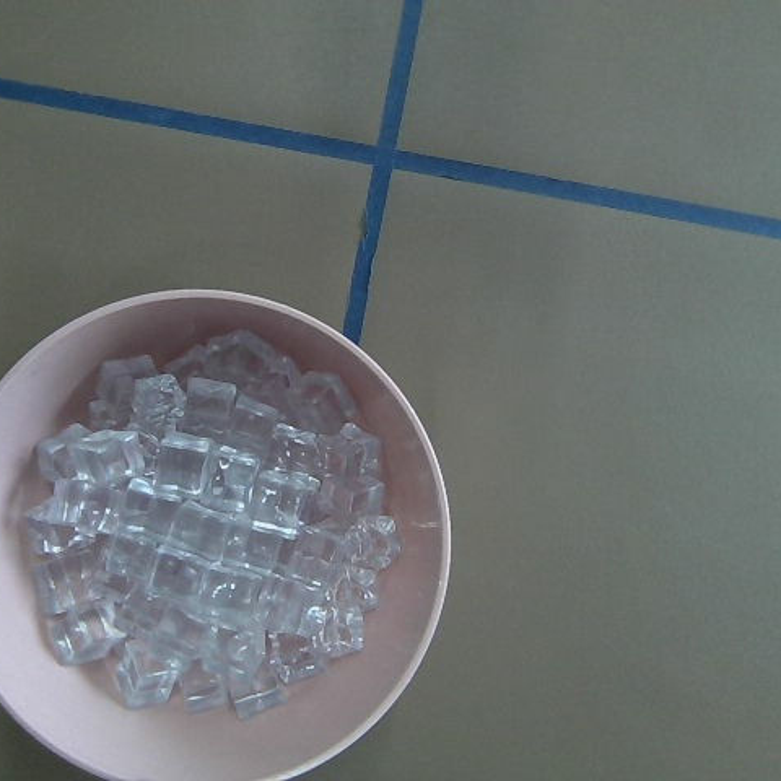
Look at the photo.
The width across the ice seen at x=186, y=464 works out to 2.5 centimetres.
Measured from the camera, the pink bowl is 32.5 centimetres away.
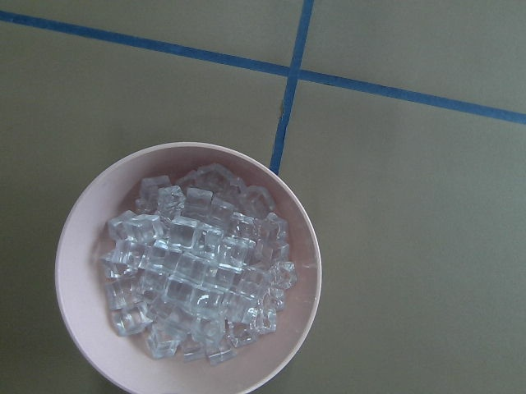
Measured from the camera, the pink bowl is 31.3 centimetres away.
